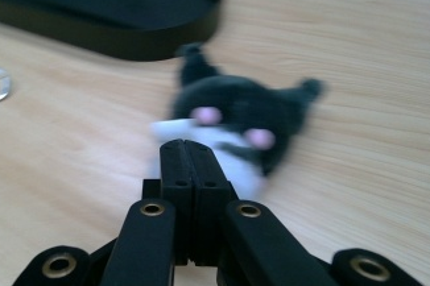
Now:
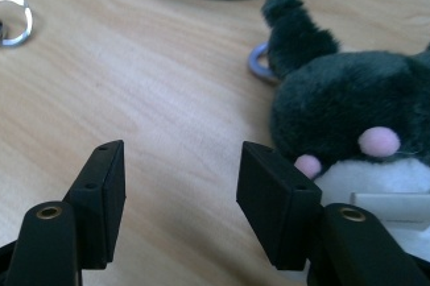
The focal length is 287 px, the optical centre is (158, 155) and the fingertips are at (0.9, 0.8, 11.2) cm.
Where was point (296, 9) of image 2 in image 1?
[195, 53]
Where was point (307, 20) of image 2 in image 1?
[202, 59]
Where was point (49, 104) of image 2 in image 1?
[16, 138]
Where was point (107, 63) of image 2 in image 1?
[62, 108]
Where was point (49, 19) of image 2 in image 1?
[22, 83]
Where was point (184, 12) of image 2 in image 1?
[120, 71]
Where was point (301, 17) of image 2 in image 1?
[198, 58]
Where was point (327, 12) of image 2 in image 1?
[223, 62]
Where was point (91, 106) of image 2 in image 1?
[47, 136]
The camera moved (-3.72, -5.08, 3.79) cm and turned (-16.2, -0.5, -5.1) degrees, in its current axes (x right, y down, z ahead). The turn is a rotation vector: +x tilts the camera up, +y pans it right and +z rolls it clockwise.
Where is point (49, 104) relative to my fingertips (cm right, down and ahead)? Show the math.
Match in image 1: (16, 138)
Lens distortion: small
With the camera's turn undone = (16, 138) rotated by (16.2, 0.5, 5.1) degrees = (16, 40)
Disparity in y = 40 − 104 = -64 px
Pixels from centre = 40 − 155 = -115 px
Depth = (focal length × move down − pixels from centre × move ahead) / disparity = (287 × (-5.08) − (-115) × 3.79) / (-64) = (-1457.96 − (-435.85)) / (-64) = -1022.11 / (-64) = 16.0 cm
Right of the camera = (x − centre x) × depth / focal length = (49 − 158) × 16.0 / 287 = -6.1 cm
Down from the camera = (y − centre y) × depth / focal length = (104 − 155) × 16.0 / 287 = -2.8 cm
Offset = (right, down, depth) − fingertips = (-6.1, -2.8, 16.0) − (0.9, 0.8, 11.2) = (-7.0, -3.6, 4.8) cm
Would closing now pinch that exact spot? no
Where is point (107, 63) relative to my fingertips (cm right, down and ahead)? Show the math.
Match in image 1: (62, 108)
Lens distortion: small
With the camera's turn undone = (62, 108) rotated by (16.2, 0.5, 5.1) degrees = (64, 9)
Disparity in y = 9 − 63 = -54 px
Pixels from centre = 9 − 155 = -146 px
Depth = (focal length × move down − pixels from centre × move ahead) / disparity = (287 × (-5.08) − (-146) × 3.79) / (-54) = (-1457.96 − (-553.34)) / (-54) = -904.62 / (-54) = 16.8 cm
Right of the camera = (x − centre x) × depth / focal length = (107 − 158) × 16.8 / 287 = -3.0 cm
Down from the camera = (y − centre y) × depth / focal length = (63 − 155) × 16.8 / 287 = -5.4 cm
Offset = (right, down, depth) − fingertips = (-3.0, -5.4, 16.8) − (0.9, 0.8, 11.2) = (-3.9, -6.2, 5.6) cm
Would closing now pinch that exact spot? no
